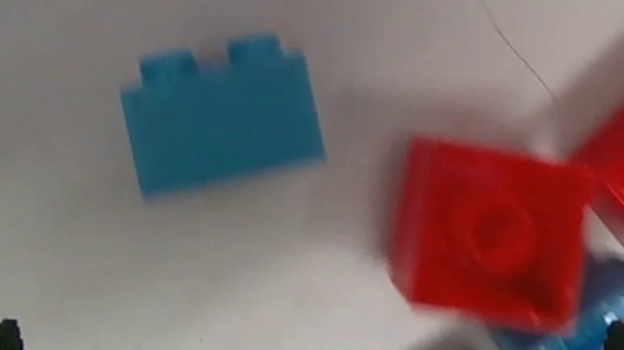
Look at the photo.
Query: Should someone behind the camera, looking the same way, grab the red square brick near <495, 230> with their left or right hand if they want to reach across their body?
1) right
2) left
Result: 2) left
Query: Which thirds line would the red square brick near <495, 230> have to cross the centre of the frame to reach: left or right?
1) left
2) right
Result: 1) left
